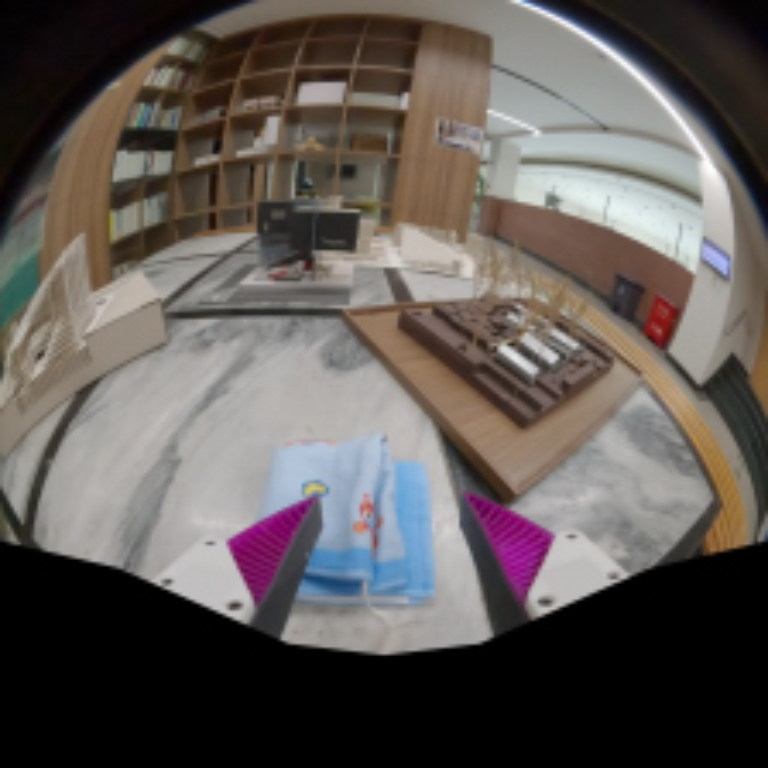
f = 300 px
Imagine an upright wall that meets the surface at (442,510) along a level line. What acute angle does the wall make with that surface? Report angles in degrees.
90

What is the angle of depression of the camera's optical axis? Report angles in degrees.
37

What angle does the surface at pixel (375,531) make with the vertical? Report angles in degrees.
30

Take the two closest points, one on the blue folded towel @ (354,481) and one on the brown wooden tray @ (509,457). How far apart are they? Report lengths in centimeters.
10

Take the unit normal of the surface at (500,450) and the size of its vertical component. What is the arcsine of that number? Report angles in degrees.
90

